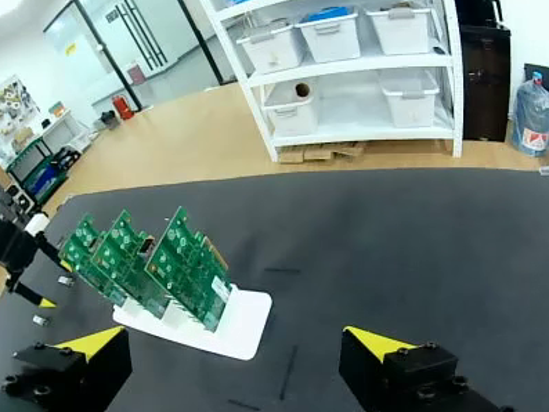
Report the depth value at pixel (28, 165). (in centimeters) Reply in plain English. The range from the camera to pixel (28, 165) is 284.2 cm.
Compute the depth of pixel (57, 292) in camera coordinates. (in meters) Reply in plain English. The z-distance from the camera to pixel (57, 292) is 0.437 m.
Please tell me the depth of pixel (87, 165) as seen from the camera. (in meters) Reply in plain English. In camera coordinates, pixel (87, 165) has a depth of 3.115 m.
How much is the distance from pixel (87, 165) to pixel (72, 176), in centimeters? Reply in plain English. Measured point to point, pixel (87, 165) and pixel (72, 176) are 26.7 cm apart.
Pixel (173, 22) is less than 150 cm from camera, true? No.
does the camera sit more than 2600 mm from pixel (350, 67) No.
